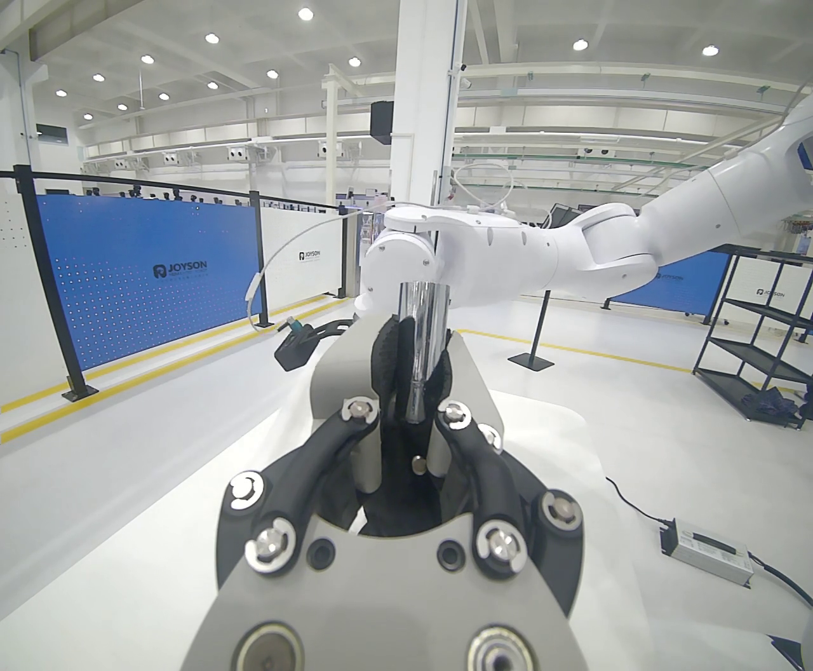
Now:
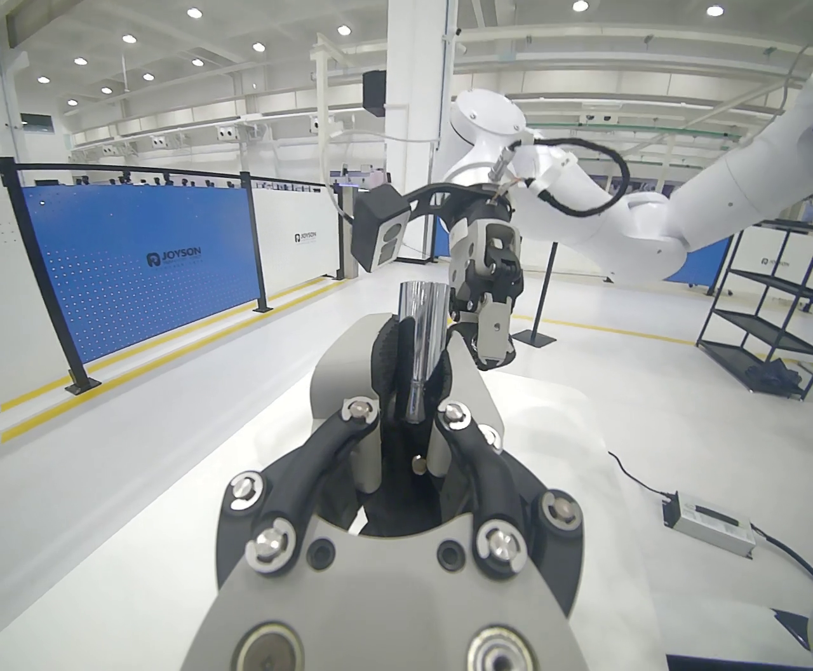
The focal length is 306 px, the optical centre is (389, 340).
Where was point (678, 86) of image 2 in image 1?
[673, 122]
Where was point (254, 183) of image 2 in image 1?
[262, 202]
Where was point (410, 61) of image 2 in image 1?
[417, 94]
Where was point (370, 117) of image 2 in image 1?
[377, 144]
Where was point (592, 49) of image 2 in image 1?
[590, 86]
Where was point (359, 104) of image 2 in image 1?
[367, 132]
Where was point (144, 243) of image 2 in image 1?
[151, 254]
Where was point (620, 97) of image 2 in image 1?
[618, 132]
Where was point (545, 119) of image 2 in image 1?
[545, 152]
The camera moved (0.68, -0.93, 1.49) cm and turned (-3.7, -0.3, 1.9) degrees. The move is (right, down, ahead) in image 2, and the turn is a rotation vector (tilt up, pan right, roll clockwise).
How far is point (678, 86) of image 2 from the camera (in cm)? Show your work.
In image 1: (673, 122)
Lens distortion: too large to triangulate
Estimated depth: about 433.3 cm
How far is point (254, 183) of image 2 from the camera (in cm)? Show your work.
In image 1: (262, 202)
Lens distortion: small
Corrected for the turn = (262, 202) rotated by (3.7, 0.3, -1.9) degrees = (255, 182)
Parallax in x = 255 - 254 = 1 px, too small to triangulate
Estimated depth: about 260.7 cm
